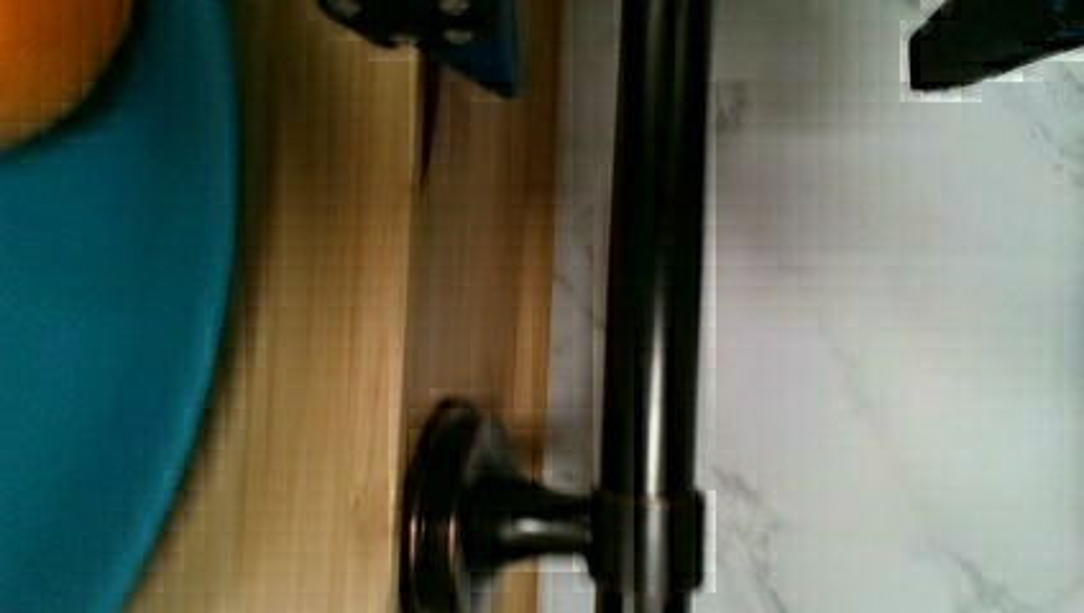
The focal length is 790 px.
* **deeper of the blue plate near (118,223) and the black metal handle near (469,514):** The black metal handle.
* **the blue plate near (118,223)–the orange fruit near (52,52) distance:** 32 millimetres.
